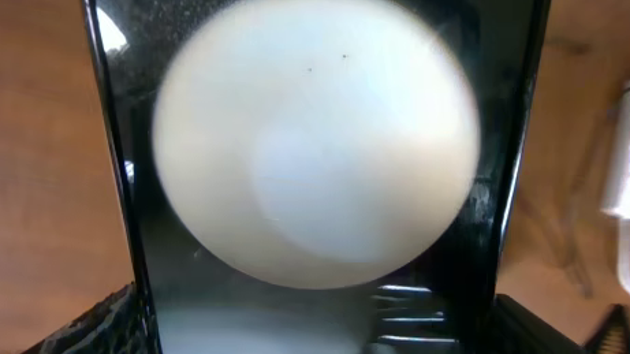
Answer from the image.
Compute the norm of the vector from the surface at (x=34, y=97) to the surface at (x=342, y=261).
437 mm.
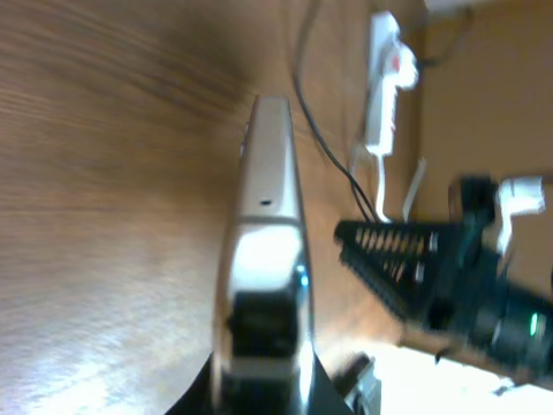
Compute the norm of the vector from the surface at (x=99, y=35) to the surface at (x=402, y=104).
660 mm.
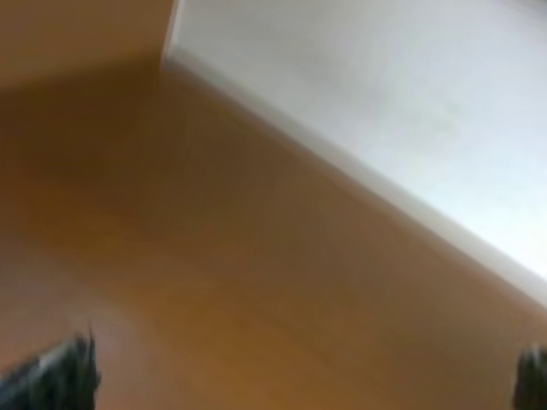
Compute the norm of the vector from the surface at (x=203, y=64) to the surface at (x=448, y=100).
465 mm.
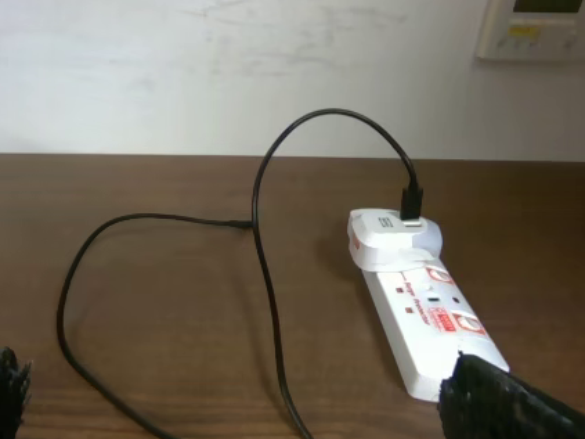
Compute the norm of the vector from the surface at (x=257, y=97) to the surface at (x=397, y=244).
312 mm.
